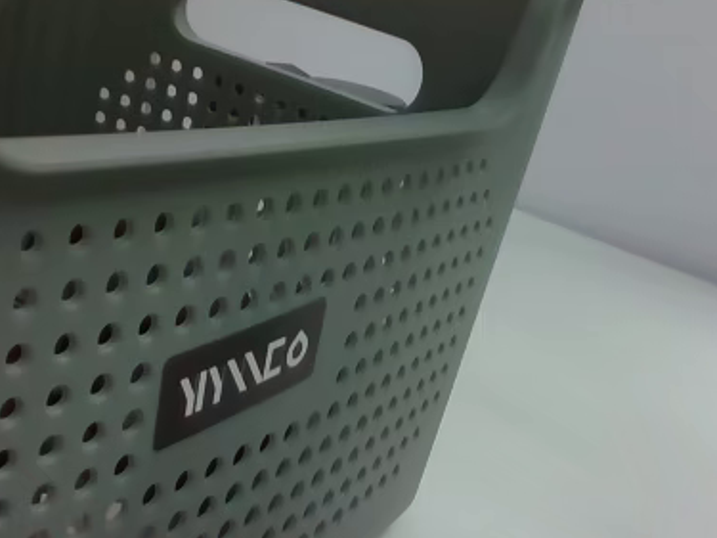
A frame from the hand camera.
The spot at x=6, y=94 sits 48cm from the camera.
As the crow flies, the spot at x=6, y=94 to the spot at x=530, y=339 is 30cm.
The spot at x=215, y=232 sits 22cm from the camera.
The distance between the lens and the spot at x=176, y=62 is 47cm.
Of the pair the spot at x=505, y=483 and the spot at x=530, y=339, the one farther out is the spot at x=530, y=339.
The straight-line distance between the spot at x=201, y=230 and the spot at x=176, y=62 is 27cm.
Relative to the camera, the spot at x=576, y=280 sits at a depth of 76cm.
